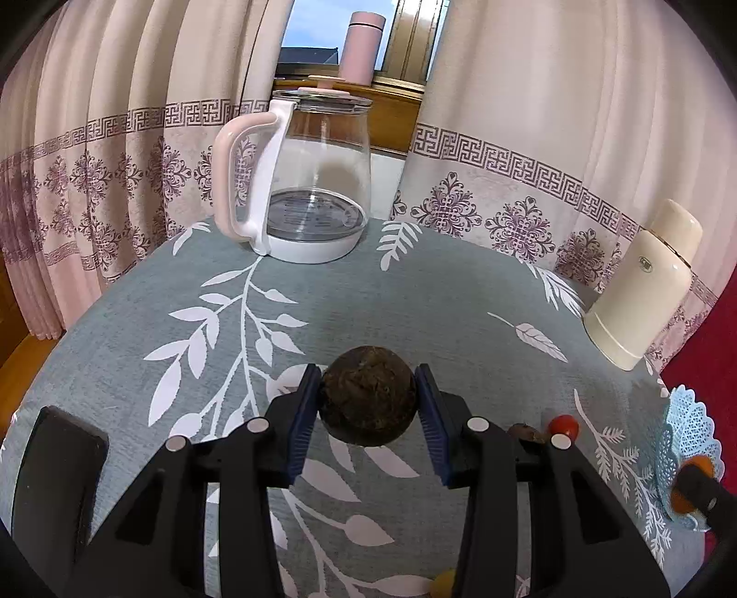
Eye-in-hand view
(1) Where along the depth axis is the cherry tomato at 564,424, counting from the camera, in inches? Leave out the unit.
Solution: 6.7
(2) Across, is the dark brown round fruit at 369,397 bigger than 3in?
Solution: no
